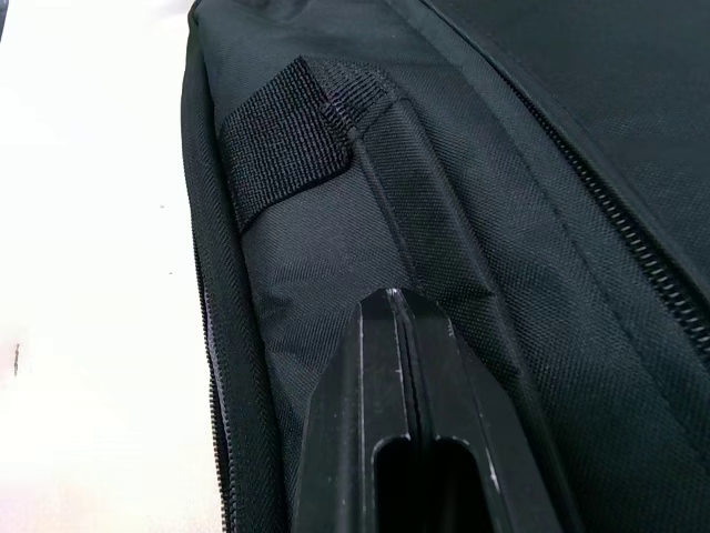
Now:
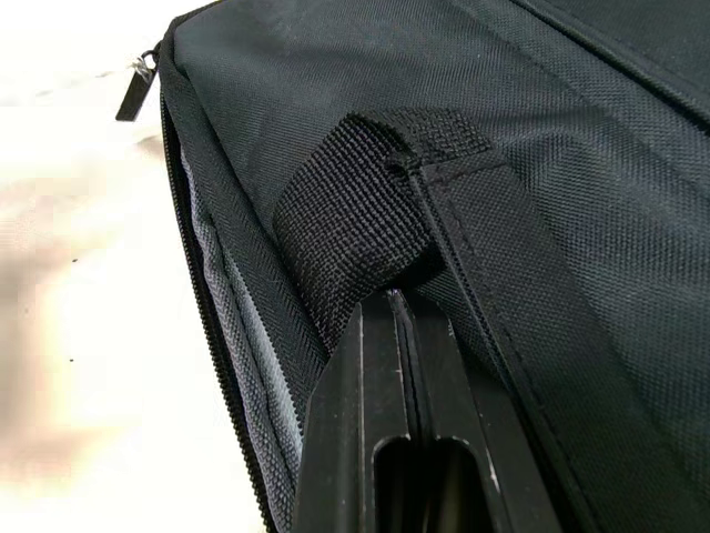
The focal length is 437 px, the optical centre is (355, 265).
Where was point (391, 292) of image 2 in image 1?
on the gripper
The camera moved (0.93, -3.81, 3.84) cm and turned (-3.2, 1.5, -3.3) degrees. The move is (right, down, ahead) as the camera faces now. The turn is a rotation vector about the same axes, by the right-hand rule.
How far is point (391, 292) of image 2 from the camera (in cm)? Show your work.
Same point in image 1: it moves with the camera, so can't triangulate
Estimated depth: about 9.0 cm
